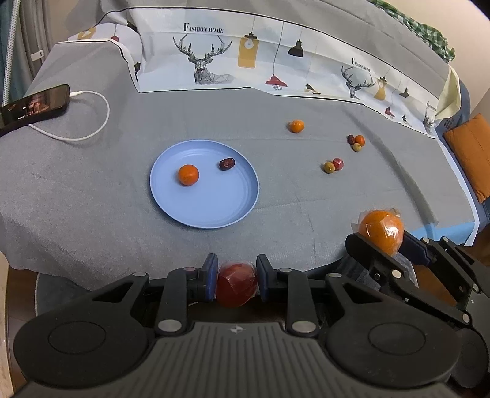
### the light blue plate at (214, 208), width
Looks like 201 millimetres.

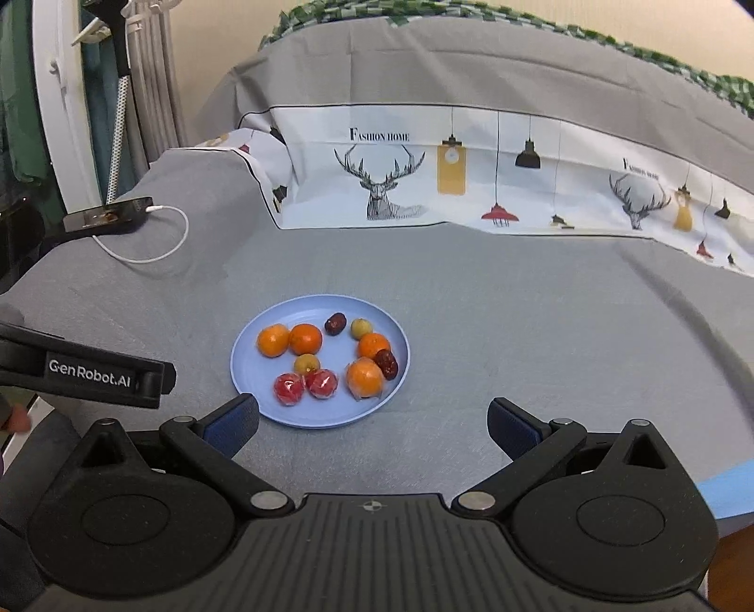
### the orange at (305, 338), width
Looks like 38 millimetres.

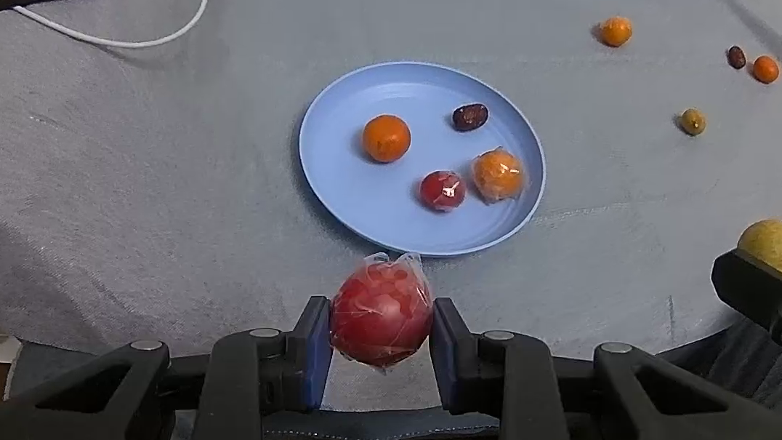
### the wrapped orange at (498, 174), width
Looks like 41 millimetres.

